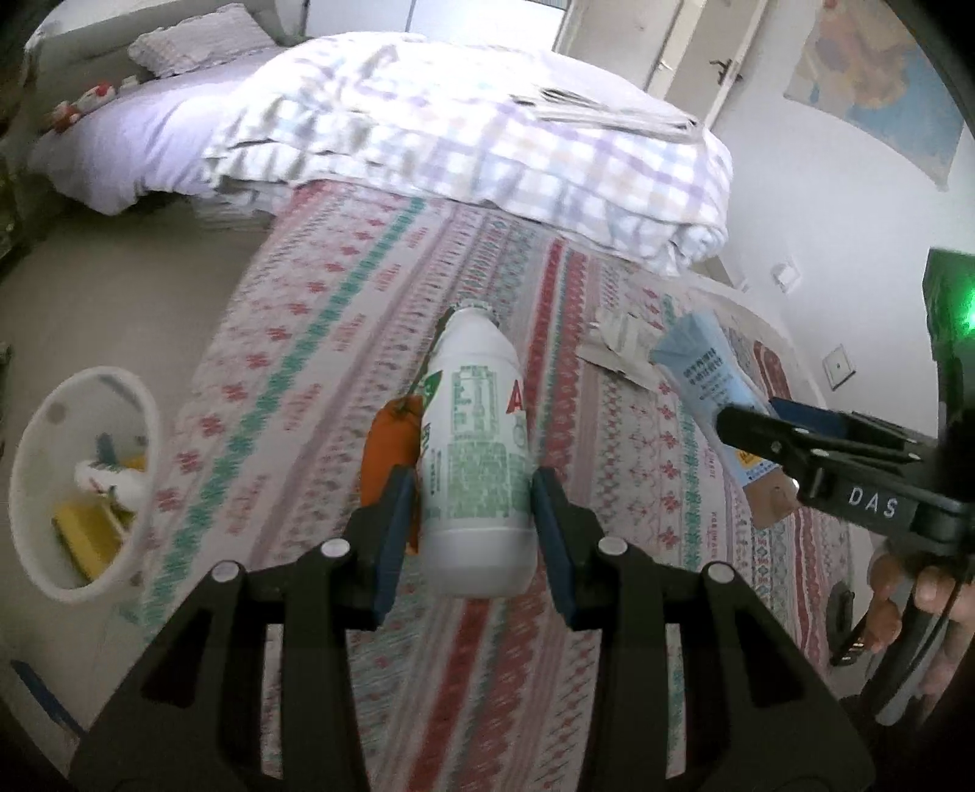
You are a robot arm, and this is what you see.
**Question:** How wide should I open the fingers to get around the white plastic bottle (centimetres)? Roughly is fine. Reply in plain English.
**Answer:** My estimate is 4 cm.

**Question:** I want the one farther from the camera, the carton or the patterned bedspread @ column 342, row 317. Reply in plain English.
**Answer:** the patterned bedspread

